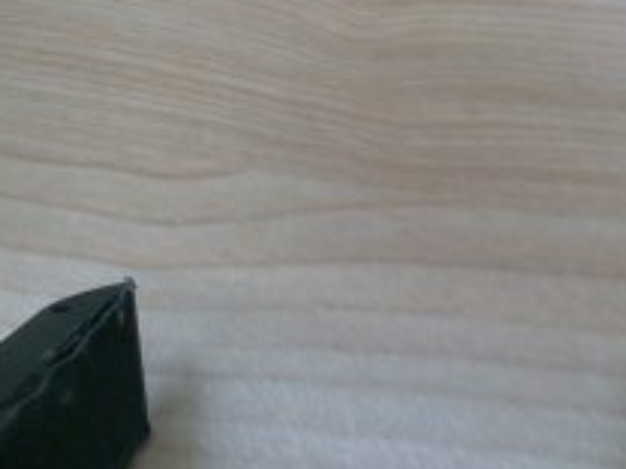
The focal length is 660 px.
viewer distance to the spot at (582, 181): 11.5 centimeters
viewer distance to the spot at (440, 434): 9.5 centimeters
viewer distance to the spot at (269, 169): 12.1 centimeters
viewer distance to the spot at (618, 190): 11.3 centimeters
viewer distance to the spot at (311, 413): 9.8 centimeters
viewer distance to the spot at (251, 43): 13.9 centimeters
